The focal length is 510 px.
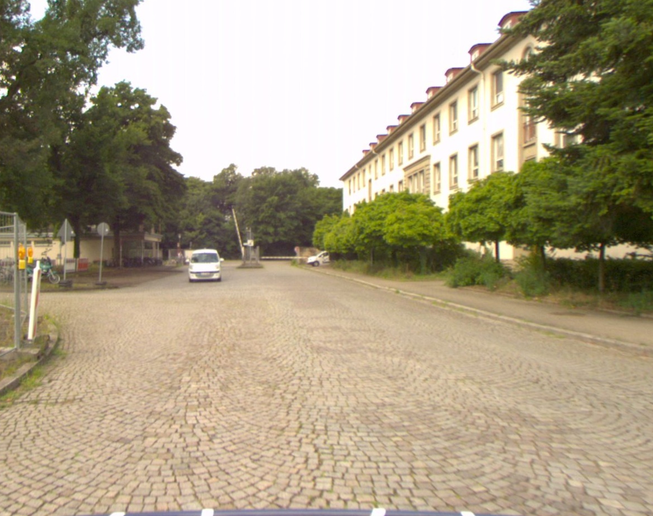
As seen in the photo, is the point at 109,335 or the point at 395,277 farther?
the point at 395,277

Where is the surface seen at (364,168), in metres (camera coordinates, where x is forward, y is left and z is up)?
(62.38, -3.54, 10.50)

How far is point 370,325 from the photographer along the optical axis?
39.8 ft

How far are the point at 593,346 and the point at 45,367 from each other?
30.8ft

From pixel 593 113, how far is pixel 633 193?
1879 millimetres

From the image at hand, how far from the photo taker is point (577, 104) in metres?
11.3

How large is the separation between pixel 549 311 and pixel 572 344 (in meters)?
4.72

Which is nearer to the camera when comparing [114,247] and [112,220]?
[112,220]

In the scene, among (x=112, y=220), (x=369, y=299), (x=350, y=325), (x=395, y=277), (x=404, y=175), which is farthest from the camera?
(x=404, y=175)

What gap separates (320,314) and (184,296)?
707 centimetres

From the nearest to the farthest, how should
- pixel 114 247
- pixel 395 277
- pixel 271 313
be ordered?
pixel 271 313
pixel 395 277
pixel 114 247

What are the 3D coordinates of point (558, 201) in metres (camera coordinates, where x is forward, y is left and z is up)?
(12.15, -4.61, 1.19)

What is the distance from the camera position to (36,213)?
96.3 ft

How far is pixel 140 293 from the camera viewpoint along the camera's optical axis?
19545 mm

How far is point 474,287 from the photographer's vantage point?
74.2ft

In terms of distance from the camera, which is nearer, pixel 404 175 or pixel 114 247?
pixel 404 175

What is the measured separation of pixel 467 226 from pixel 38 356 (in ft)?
54.7

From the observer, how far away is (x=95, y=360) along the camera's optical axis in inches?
289

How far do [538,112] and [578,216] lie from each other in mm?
2401

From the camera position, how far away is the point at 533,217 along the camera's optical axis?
13364 mm

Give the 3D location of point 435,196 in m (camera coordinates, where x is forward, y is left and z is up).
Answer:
(38.90, -7.08, 4.41)

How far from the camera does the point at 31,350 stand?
21.5 feet

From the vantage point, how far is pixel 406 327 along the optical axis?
11.9 meters
